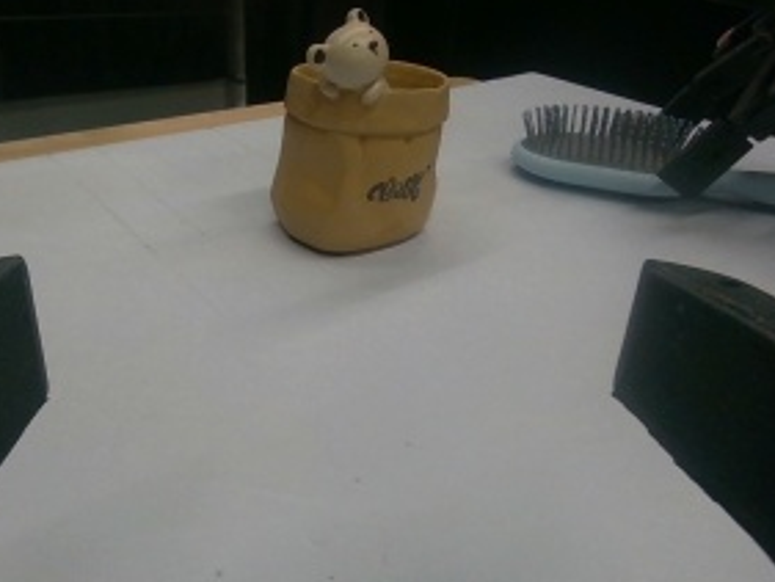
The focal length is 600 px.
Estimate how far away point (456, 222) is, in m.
0.334
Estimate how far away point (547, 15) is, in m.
1.380
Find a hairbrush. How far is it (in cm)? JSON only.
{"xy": [610, 153], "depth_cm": 39.2}
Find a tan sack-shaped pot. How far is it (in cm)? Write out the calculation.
Pixel: (357, 158)
Opposite edges: (283, 145), (433, 167)
Span in the image = √((433 − 283)² + (167 − 145)²) = 152 px
Physical span ≈ 7.3 cm
Distance = focal length × physical span ÷ span in the image = 600 × 7.3 ÷ 152 = 28.8 cm
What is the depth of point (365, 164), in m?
0.269
